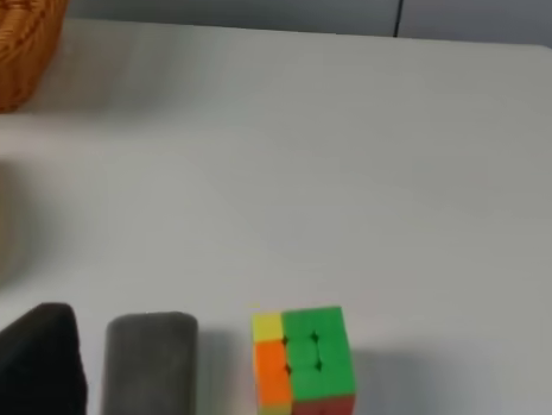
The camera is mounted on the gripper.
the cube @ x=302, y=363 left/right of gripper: left
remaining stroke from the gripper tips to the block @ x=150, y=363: 0.23 m
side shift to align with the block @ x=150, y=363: 0.10 m left
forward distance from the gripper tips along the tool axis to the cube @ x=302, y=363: 0.20 m
